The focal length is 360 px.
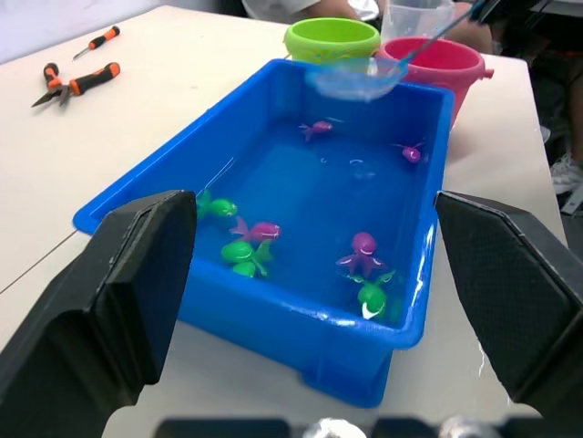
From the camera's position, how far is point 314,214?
0.285 m

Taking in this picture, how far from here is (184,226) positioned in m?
0.087

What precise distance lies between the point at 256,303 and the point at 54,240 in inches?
7.74

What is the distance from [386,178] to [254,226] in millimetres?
141

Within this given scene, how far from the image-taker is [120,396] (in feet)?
0.211

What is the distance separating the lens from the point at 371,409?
0.631 feet

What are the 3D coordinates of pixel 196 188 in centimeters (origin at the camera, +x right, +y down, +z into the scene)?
(-7.7, -2.5, 29.3)

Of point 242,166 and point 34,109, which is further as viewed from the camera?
point 34,109

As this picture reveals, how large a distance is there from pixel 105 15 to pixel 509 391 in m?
0.878

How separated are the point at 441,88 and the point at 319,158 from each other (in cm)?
12.7

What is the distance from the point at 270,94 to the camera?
37.1 cm

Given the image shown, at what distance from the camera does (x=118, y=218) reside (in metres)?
0.070

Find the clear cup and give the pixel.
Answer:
(414, 16)

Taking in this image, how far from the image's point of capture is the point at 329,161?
352 mm

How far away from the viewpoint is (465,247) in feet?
0.273

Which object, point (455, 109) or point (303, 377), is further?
point (455, 109)

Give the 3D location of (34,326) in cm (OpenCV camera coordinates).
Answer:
(-3.9, 1.6, 5.3)
